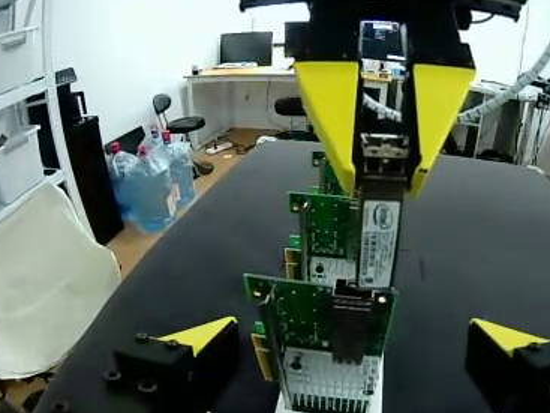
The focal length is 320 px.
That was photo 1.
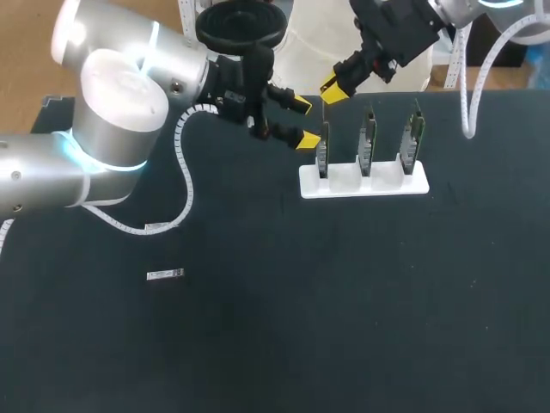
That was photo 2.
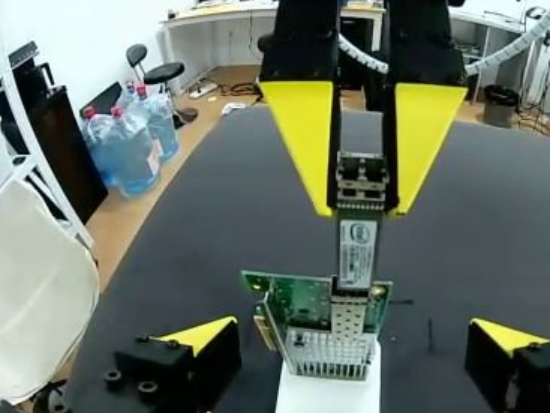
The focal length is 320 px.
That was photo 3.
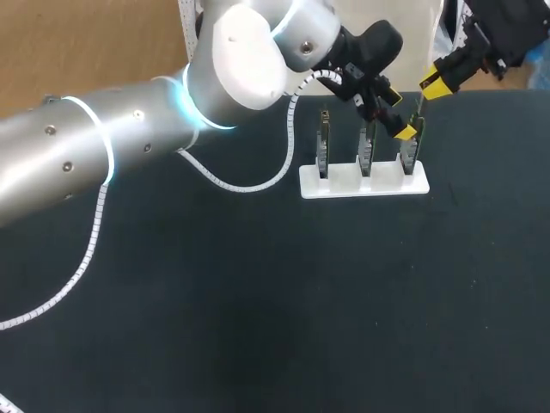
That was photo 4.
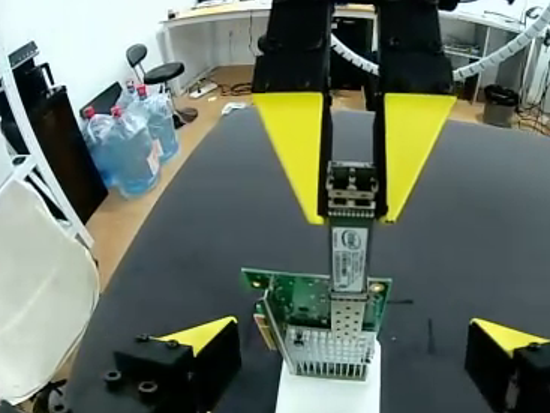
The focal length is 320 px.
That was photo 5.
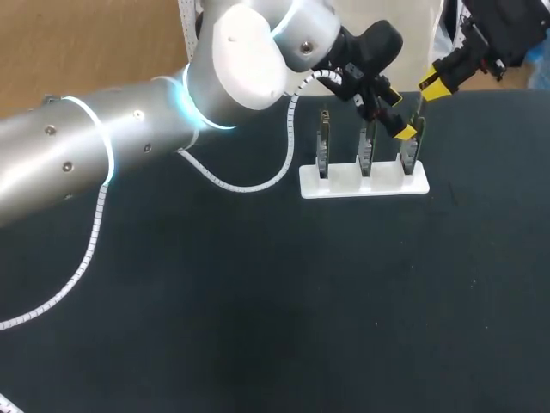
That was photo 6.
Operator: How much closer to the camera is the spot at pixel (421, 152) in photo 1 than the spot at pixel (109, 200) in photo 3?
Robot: 65.0 in.
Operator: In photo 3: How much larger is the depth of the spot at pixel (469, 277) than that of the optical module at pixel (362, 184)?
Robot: Approx. 7.0 in.
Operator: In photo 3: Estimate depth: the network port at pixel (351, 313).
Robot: Approx. 5.4 in.
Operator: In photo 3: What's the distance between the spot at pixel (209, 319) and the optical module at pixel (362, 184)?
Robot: Approx. 9.5 in.
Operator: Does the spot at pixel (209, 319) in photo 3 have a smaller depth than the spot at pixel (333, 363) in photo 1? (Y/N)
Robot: N.
